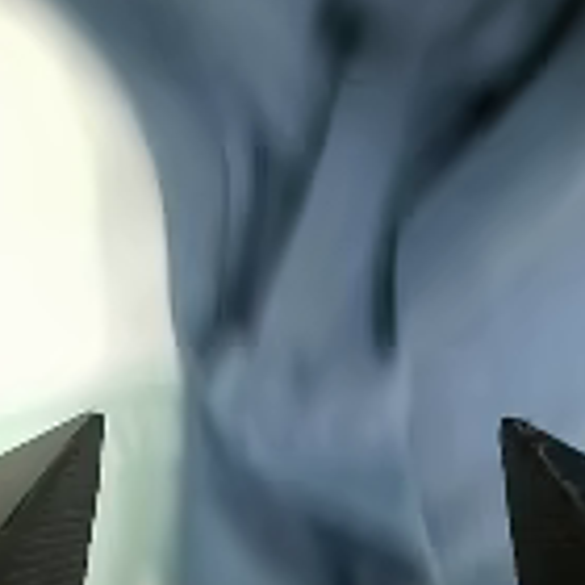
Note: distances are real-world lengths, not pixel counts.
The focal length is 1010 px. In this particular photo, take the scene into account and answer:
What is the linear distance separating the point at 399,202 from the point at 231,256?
0.06 m

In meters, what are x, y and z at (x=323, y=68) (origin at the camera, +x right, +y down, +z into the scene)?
(0.009, -0.061, 0.273)

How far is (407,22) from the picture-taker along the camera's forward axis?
282 mm

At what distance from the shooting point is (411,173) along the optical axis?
0.30 m

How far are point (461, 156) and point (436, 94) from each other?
2.3 centimetres

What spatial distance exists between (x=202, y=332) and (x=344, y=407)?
0.06m

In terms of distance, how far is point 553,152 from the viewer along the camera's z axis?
0.33 m

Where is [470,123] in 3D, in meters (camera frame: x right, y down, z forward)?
(0.054, -0.052, 0.305)

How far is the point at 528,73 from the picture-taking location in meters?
0.31

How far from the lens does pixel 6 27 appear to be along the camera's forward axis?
0.23 meters

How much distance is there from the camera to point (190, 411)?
11.17 inches

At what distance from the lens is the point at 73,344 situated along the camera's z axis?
0.849 feet

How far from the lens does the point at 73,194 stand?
24.6 centimetres

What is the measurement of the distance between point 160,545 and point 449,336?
11.4 centimetres

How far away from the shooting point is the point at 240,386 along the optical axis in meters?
0.29

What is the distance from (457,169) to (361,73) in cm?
4.9

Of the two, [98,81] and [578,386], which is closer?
[98,81]

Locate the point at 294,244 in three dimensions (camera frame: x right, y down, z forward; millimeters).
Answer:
(1, -14, 285)

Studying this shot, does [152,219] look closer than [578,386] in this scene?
Yes

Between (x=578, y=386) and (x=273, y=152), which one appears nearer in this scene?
(x=273, y=152)

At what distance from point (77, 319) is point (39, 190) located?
3.5 cm
